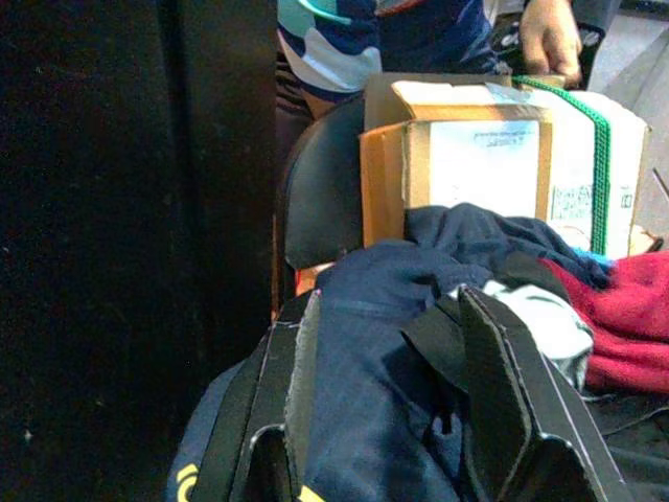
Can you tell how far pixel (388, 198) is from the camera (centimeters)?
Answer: 37.7 cm
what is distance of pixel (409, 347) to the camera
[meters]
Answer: 0.196 m
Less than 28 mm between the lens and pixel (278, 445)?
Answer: no
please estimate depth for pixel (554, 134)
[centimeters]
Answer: 35.5 cm
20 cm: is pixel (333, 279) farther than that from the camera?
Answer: yes
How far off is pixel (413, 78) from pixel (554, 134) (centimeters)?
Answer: 13.1 cm
